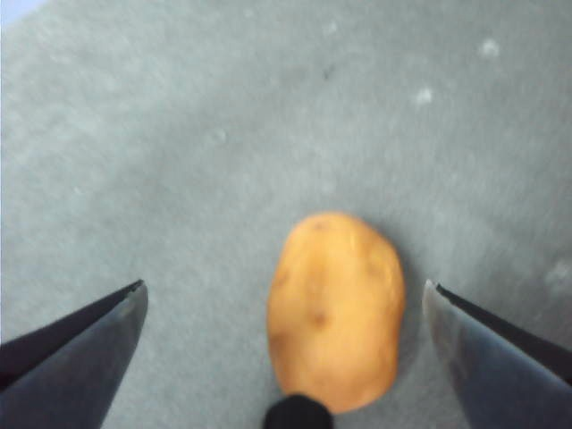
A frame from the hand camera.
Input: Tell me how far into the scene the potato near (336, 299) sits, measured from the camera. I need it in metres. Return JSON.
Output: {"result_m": 0.162}
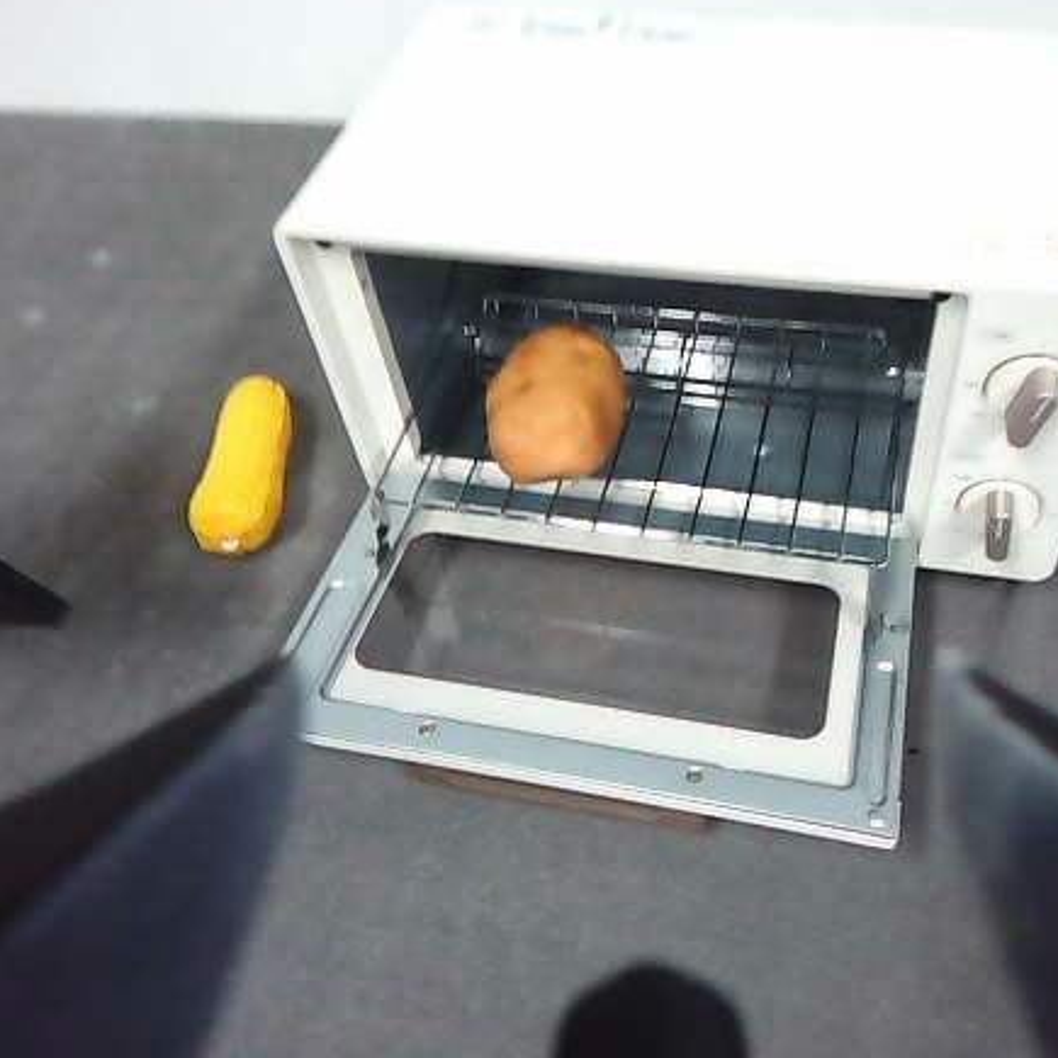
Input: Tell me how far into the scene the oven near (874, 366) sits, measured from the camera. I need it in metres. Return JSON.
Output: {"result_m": 0.645}
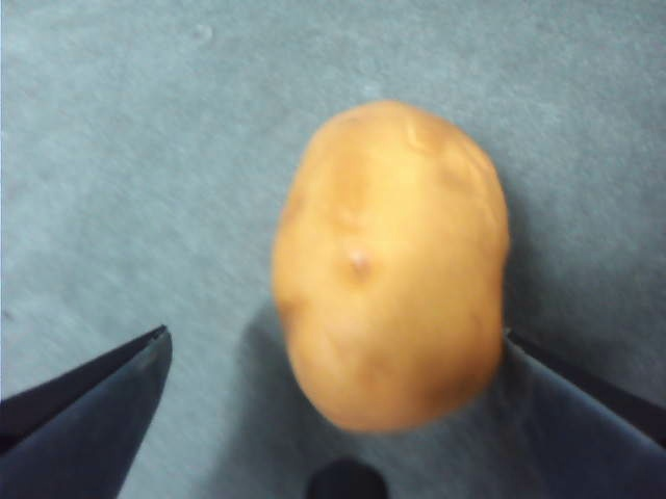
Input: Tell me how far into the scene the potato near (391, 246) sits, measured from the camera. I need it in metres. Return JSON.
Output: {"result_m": 0.101}
